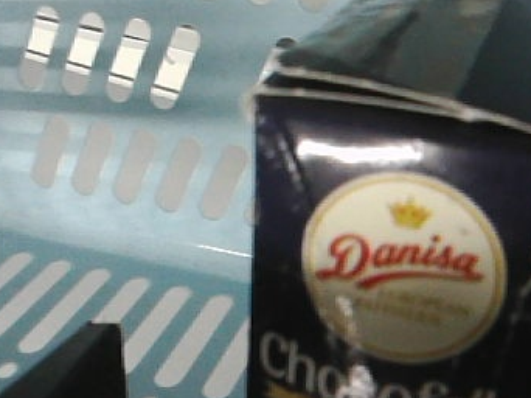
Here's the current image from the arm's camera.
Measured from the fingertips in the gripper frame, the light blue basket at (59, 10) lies 9.1 cm left, 3.2 cm up and 17.1 cm forward.
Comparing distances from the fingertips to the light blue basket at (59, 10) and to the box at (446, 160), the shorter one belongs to the box.
